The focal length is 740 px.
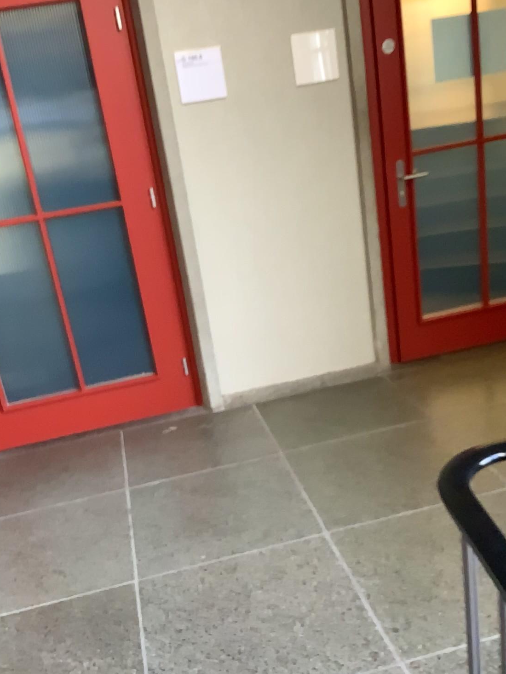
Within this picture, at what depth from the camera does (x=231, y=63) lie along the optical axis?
3411mm

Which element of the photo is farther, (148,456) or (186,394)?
(186,394)

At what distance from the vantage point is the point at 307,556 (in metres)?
2.52

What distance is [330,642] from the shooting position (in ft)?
6.93

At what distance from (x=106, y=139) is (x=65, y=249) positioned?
55cm

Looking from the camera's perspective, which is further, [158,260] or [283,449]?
[158,260]

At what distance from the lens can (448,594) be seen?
2230 millimetres

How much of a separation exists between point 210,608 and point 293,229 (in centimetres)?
198

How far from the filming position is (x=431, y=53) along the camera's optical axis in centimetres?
370

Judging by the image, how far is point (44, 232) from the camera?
3.50 m

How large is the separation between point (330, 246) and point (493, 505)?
1644 mm

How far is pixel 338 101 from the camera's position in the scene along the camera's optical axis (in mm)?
3577

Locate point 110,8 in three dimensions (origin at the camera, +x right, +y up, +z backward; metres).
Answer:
(-0.62, 1.43, -3.28)

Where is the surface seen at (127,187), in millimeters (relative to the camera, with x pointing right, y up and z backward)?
(-590, 701, -3525)

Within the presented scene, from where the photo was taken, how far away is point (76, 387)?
12.3ft

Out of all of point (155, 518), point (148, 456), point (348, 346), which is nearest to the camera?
point (155, 518)

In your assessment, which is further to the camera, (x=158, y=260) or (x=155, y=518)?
(x=158, y=260)

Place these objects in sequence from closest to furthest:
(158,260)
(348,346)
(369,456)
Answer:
(369,456) < (158,260) < (348,346)

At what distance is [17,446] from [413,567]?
85.5 inches

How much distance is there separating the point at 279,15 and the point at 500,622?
2.93 meters

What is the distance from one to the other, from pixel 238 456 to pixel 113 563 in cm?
83

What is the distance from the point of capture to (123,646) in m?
2.21

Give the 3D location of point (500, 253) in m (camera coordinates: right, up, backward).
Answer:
(1.34, 0.45, -4.04)
